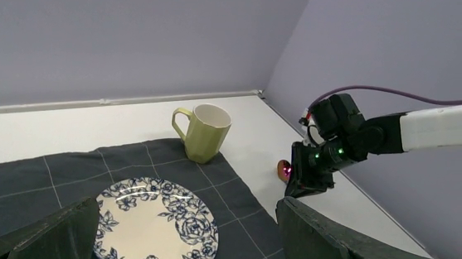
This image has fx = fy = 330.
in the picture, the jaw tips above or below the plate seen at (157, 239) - above
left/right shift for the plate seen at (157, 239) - 64 mm to the left
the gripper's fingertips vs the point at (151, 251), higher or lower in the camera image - higher
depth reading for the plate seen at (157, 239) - 524 mm
